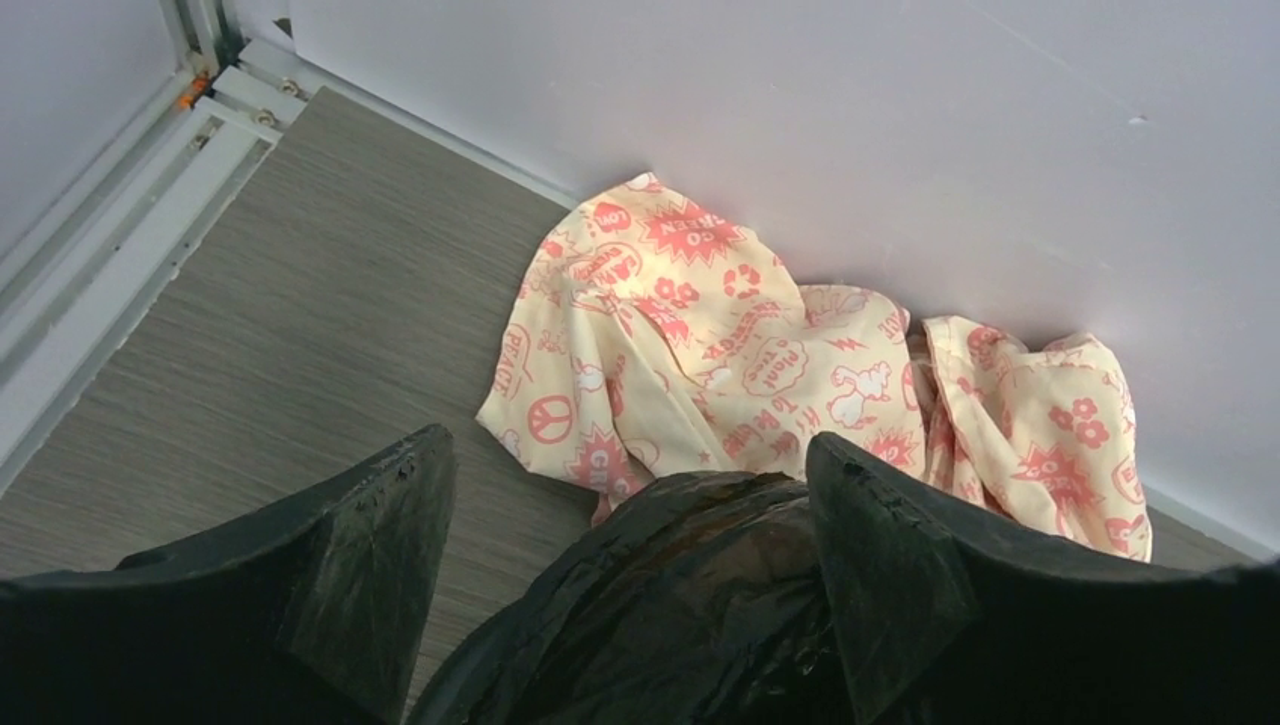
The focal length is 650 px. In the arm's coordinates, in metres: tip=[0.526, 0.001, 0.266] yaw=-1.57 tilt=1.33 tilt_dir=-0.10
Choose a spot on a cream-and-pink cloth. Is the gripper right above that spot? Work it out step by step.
Cream-and-pink cloth: at (948, 393)
Going straight down, the gripper lands at: (470, 573)
Error right in the image ~ 0.275 m
Error up in the image ~ 0.112 m
Image right, in the arm's axes = (cos(yaw), sin(yaw)) = (cos(-1.57), sin(-1.57)) = (0.001, -1.000)
Image up, in the arm's axes = (-sin(yaw), cos(yaw)) = (1.000, 0.001)
Move = error right * image right + error up * image up = 0.275 * (0.001, -1.000) + 0.112 * (1.000, 0.001) = (0.112, -0.275) m
Goal = tip + move = (0.526, 0.001) + (0.112, -0.275) = (0.638, -0.274) m
Length of the move = sqrt(0.112**2 + (-0.275)**2) = 0.297 m
Lined up (within 0.02 m)? 0.297 >= 0.02, so no
